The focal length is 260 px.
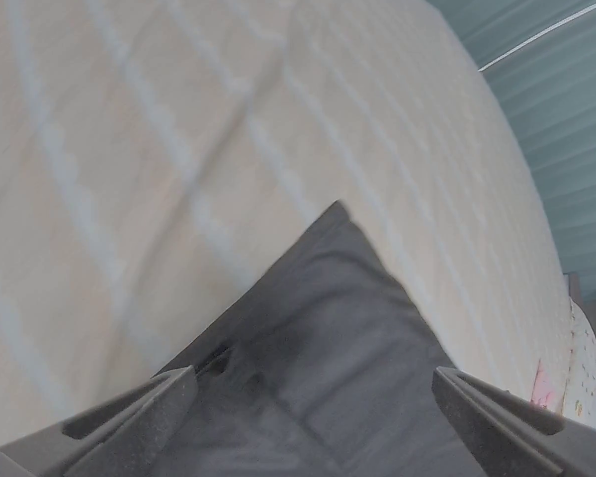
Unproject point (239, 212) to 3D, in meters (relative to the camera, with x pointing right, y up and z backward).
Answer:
(-0.044, 0.019, -0.191)

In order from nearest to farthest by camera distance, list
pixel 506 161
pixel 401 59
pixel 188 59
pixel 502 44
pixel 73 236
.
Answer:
pixel 73 236 < pixel 188 59 < pixel 401 59 < pixel 506 161 < pixel 502 44

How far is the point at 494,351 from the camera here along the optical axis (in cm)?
34.3

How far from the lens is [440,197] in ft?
1.102

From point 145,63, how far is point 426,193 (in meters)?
0.343

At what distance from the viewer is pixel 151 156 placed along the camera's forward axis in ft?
0.545

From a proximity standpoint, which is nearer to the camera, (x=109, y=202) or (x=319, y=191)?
(x=109, y=202)

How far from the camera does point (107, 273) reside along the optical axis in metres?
0.138

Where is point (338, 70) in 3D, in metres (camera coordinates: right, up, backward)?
(0.049, 0.213, -0.293)

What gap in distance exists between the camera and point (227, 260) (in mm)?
179

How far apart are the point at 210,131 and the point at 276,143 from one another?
0.058 m

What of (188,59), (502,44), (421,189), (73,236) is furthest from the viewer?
(502,44)

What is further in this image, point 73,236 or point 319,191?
point 319,191

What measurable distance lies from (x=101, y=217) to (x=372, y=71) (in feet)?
1.241

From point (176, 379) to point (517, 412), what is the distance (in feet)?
0.355

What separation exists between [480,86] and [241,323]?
1035 mm

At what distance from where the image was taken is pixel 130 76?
0.168 meters

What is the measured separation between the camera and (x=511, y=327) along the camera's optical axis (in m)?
0.397

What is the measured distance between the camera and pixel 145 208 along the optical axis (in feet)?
0.518

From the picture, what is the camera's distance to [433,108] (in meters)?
0.403

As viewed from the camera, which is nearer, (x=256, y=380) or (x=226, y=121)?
(x=256, y=380)

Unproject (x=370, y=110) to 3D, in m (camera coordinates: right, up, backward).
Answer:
(0.090, 0.163, -0.301)

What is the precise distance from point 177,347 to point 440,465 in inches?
13.22
